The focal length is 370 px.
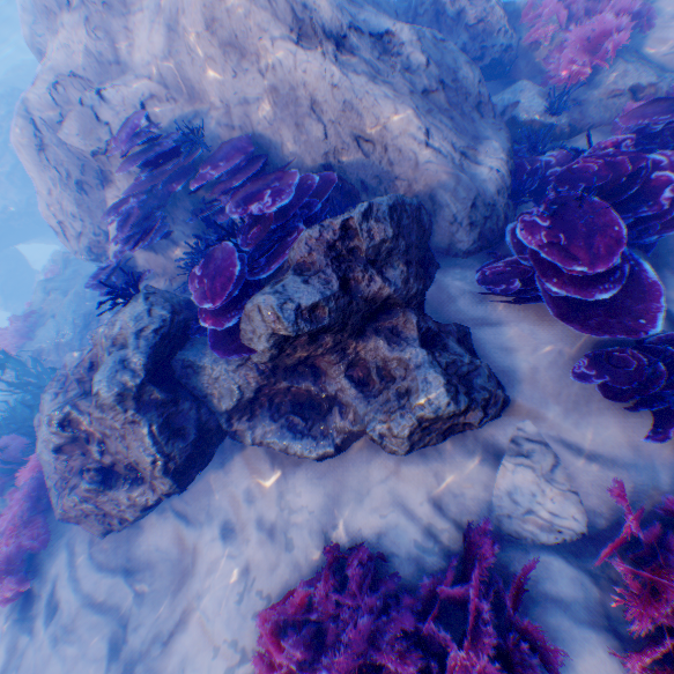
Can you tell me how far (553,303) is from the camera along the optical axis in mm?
3695

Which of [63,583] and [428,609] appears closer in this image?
[428,609]

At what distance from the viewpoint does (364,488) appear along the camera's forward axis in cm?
399

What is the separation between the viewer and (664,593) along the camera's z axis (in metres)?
2.67

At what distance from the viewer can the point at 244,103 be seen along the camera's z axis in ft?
17.3

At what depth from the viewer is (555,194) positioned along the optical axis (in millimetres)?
3638

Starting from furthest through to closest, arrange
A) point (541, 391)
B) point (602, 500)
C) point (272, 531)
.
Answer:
point (272, 531) > point (541, 391) > point (602, 500)

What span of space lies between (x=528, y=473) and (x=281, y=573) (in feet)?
9.32

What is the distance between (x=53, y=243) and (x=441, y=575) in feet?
107

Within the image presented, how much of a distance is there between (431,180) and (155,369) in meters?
4.00

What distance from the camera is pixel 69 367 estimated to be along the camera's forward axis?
6.68 metres

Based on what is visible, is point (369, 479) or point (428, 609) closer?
point (428, 609)

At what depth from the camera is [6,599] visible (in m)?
5.58

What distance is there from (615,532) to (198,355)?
449 centimetres

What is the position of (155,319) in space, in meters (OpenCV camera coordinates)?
(-2.11, -0.21, 4.36)

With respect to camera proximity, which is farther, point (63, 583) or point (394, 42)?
point (63, 583)

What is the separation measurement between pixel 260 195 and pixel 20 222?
24591 millimetres

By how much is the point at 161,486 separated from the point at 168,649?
1.76 m

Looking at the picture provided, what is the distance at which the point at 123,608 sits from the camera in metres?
4.92

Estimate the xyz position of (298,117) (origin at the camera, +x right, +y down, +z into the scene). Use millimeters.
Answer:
(-514, -3001, 4946)

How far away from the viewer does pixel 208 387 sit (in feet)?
15.1

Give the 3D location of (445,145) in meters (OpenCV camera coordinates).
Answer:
(1.42, -2.50, 4.68)

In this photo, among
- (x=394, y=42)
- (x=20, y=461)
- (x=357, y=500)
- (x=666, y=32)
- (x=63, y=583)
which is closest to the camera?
(x=357, y=500)
